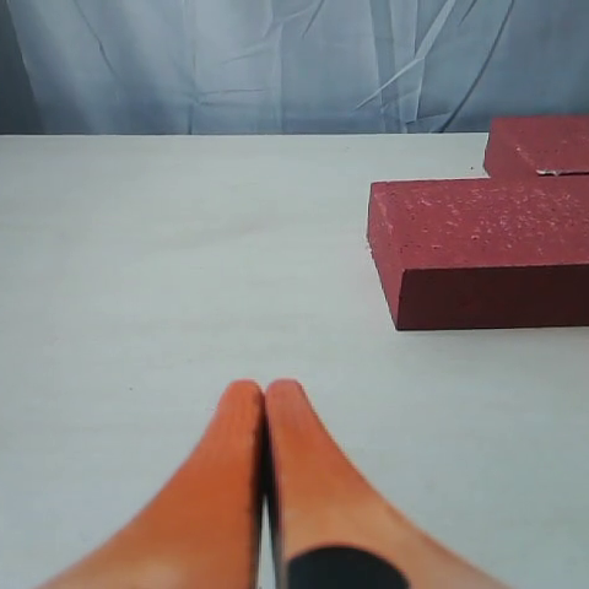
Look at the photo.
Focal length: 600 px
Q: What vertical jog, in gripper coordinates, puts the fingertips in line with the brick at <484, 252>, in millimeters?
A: 54 down
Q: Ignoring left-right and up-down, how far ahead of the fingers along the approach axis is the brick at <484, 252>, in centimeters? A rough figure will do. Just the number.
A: 26
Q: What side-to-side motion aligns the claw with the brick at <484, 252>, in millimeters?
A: 142 to the right
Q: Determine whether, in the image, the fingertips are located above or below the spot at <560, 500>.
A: above
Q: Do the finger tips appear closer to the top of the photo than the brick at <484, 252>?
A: no
